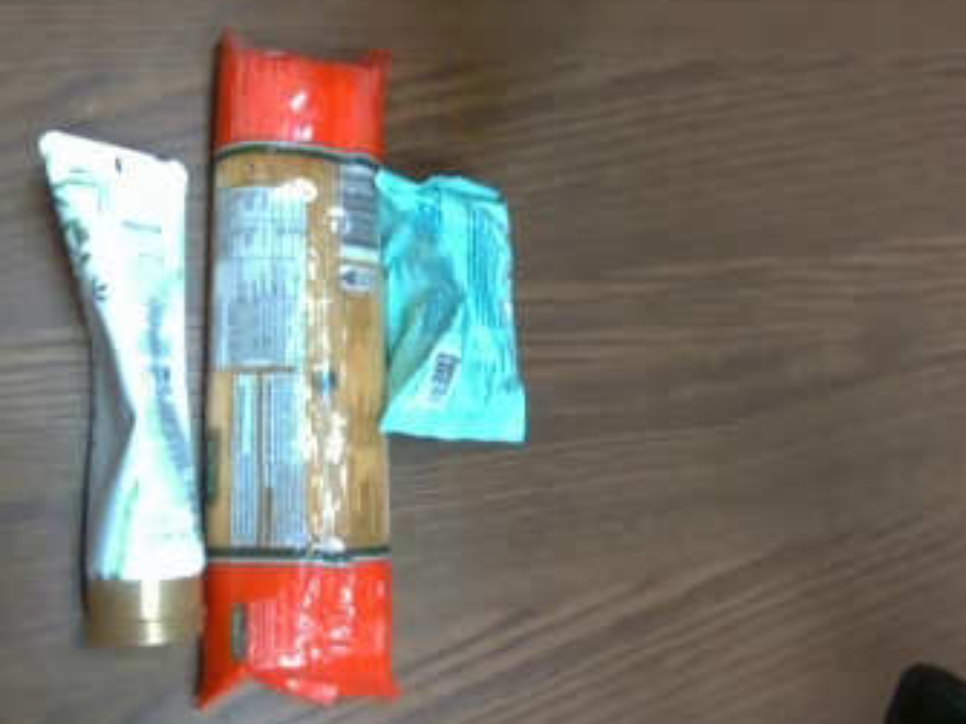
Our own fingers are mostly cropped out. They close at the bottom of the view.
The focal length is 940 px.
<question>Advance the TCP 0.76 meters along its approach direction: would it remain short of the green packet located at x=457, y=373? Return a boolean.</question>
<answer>false</answer>
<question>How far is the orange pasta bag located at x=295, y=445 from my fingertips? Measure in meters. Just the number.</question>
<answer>0.312</answer>
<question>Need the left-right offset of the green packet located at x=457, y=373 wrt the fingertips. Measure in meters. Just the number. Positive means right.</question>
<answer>+0.039</answer>
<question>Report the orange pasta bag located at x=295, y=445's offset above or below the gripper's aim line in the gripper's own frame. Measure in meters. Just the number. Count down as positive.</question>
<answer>+0.129</answer>
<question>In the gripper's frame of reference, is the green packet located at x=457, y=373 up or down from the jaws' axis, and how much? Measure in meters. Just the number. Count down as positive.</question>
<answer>+0.115</answer>
